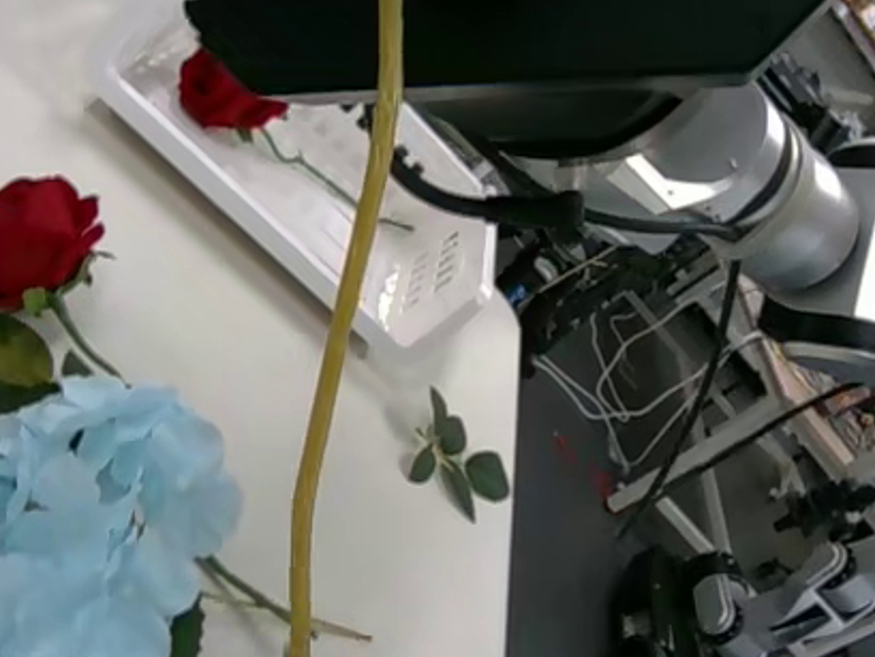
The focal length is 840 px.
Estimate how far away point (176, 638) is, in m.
0.34
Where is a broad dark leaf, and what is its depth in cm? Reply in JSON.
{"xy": [484, 471], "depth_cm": 77.4}
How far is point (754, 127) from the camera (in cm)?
30.6
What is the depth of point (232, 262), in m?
0.67
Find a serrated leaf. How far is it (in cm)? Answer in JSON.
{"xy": [3, 349], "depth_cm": 44.8}
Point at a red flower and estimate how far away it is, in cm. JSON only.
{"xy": [13, 238], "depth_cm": 43.3}
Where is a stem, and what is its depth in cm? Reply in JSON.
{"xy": [56, 307], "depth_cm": 46.2}
